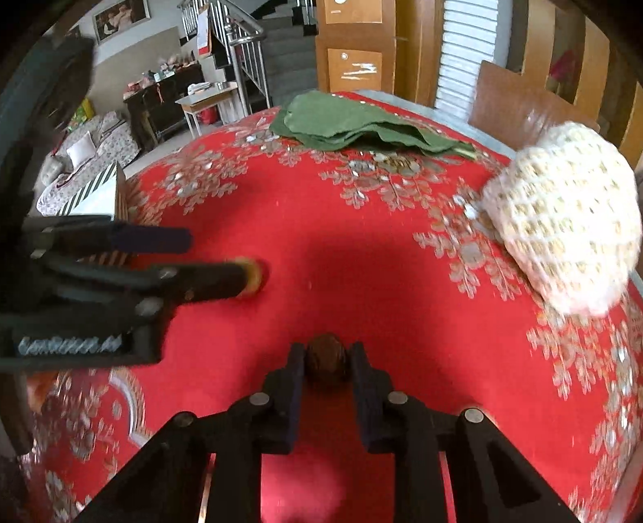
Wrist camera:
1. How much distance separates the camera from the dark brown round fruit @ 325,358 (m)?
I'd estimate 0.108m.
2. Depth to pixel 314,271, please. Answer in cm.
Approximately 15.8cm.
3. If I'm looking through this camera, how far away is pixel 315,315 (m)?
The camera is 0.140m from pixel 315,315.
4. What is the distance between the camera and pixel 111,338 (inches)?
Roughly 2.0in from the viewpoint.
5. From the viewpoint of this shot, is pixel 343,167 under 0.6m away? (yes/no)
Yes
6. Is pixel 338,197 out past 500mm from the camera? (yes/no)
No
